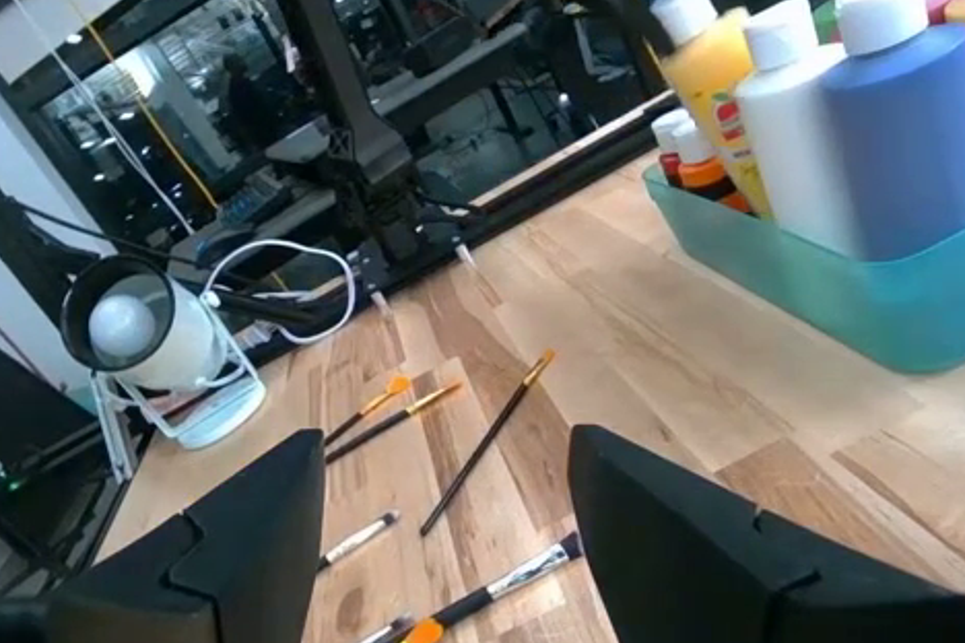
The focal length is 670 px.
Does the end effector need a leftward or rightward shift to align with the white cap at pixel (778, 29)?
right
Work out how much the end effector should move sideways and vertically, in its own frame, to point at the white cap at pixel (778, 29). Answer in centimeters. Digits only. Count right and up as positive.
[15.9, 8.0]
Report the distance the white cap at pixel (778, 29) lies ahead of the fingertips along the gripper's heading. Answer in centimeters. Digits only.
22.9
